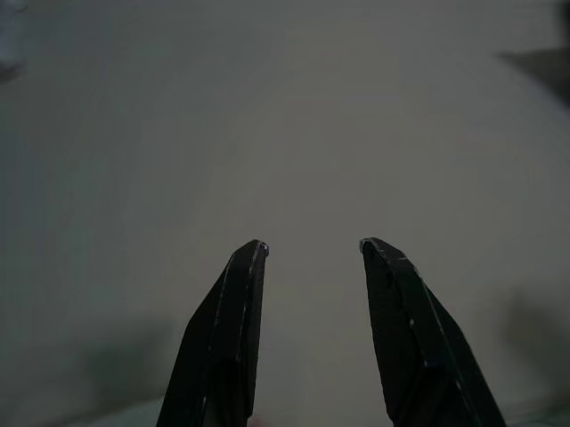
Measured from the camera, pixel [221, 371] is 2.6 inches away.
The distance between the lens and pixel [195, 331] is 2.8 inches.
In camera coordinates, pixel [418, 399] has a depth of 2.7 inches.
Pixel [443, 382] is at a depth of 2.5 inches.
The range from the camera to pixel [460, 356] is 2.6 inches.
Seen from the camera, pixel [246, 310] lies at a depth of 3.0 inches.
